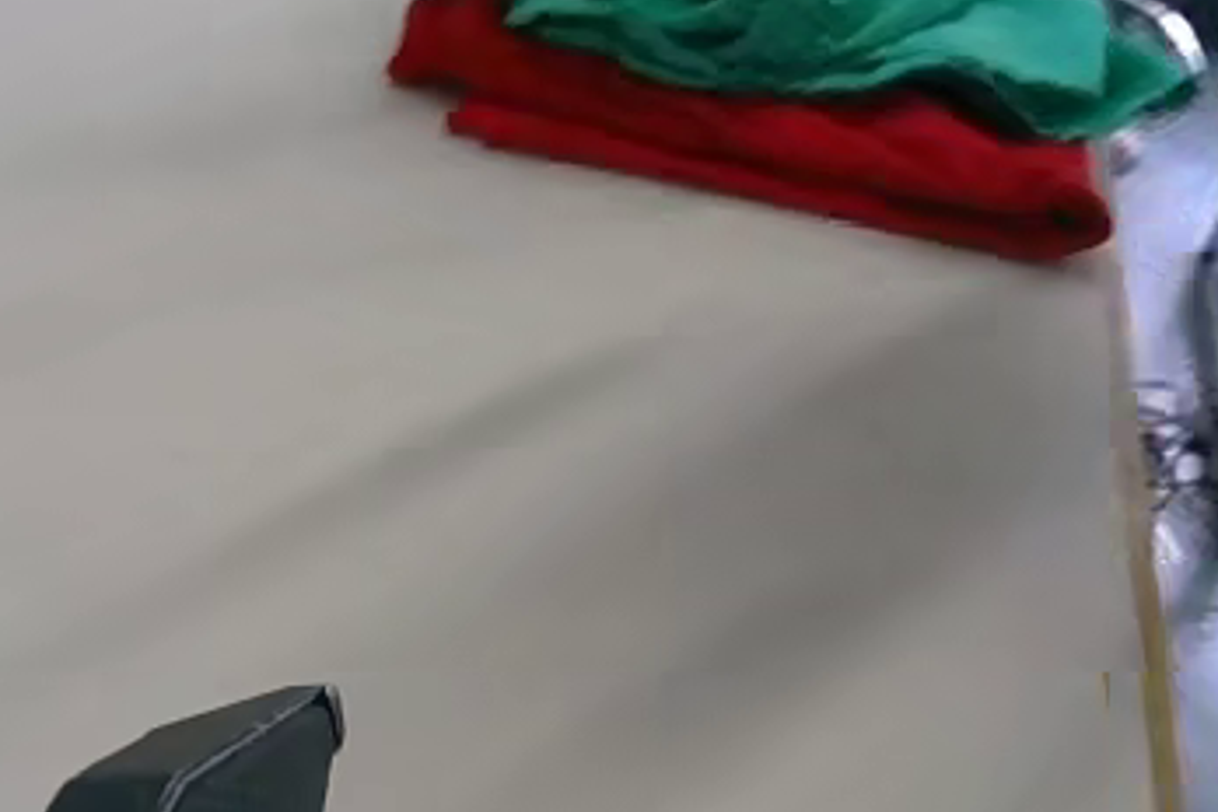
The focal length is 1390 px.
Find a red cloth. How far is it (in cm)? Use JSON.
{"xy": [897, 162], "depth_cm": 41.2}
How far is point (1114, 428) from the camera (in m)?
0.352
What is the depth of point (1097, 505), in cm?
32.5
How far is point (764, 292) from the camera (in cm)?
37.0
